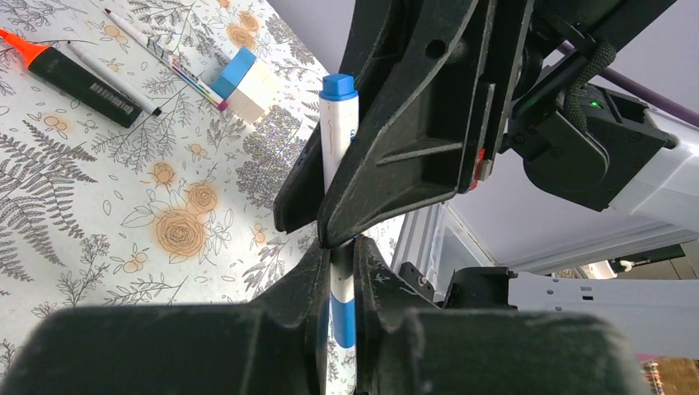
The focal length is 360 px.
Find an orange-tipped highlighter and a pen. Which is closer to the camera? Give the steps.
Orange-tipped highlighter: at (47, 62), depth ≈ 26.4 cm
Pen: at (86, 57), depth ≈ 29.9 cm
Compare the depths: 26.4 < 29.9
Answer: orange-tipped highlighter
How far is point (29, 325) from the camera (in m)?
0.215
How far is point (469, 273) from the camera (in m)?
0.380
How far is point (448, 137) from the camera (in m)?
0.154
